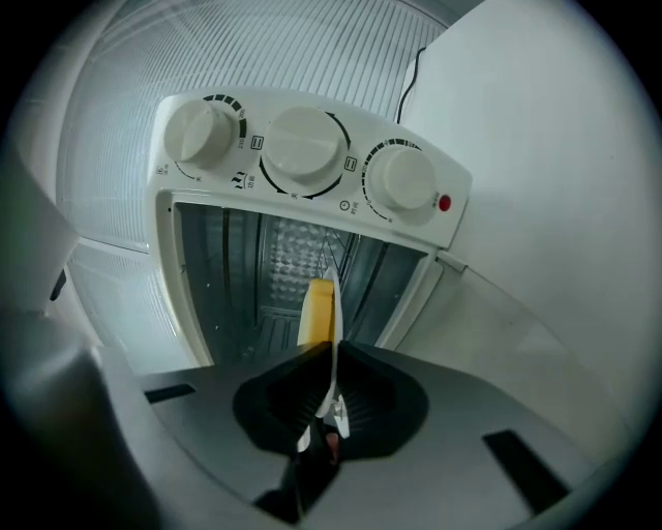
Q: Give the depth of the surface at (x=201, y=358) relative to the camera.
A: Around 0.146 m.
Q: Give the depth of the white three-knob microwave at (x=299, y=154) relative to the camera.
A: Around 0.070 m.
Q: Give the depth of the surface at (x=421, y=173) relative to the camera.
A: Around 0.083 m.
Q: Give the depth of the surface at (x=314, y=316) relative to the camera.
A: Around 0.107 m.
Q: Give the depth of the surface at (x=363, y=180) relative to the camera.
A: Around 0.089 m.
